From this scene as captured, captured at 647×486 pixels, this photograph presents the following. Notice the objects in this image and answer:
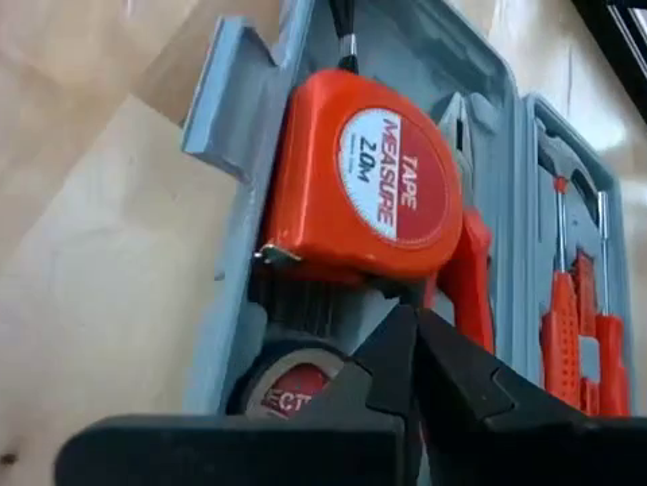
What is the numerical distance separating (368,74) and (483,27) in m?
0.124

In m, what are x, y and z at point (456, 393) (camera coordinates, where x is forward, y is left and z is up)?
(0.065, -0.020, -0.023)

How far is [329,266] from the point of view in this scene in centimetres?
11.2

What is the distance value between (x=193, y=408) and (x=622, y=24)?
458 millimetres

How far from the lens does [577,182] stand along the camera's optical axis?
0.241 m

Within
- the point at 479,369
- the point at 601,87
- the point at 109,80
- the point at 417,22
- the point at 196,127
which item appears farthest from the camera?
the point at 601,87

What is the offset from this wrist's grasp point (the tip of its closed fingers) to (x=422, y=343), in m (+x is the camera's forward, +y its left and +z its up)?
(-0.024, 0.002, 0.000)

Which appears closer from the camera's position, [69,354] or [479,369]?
[479,369]

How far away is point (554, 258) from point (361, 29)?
144 mm

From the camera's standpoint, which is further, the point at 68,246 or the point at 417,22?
the point at 417,22

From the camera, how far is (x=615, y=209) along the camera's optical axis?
0.873 ft

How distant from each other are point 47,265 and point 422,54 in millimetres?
168

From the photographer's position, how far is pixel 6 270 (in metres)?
0.105

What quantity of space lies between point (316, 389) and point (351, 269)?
1.39 inches

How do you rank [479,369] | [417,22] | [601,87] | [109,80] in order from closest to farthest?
[479,369], [109,80], [417,22], [601,87]

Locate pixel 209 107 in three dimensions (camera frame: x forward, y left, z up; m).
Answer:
(0.106, 0.026, 0.032)

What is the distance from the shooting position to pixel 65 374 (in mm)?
108

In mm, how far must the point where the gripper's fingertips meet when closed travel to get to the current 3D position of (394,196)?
37

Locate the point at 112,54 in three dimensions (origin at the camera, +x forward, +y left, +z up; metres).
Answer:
(0.127, 0.058, 0.052)

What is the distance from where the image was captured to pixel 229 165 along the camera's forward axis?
0.360ft

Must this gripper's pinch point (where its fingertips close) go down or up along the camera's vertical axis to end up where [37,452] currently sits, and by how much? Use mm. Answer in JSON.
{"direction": "down", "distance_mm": 26}

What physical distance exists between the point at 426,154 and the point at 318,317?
0.060m

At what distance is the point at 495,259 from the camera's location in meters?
0.188

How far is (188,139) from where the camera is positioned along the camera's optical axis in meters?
0.105

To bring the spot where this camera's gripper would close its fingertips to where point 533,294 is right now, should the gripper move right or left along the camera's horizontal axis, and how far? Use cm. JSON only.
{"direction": "right", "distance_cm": 7.6}

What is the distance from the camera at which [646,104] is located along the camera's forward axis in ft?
1.333

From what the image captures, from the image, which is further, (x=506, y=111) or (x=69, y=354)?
(x=506, y=111)
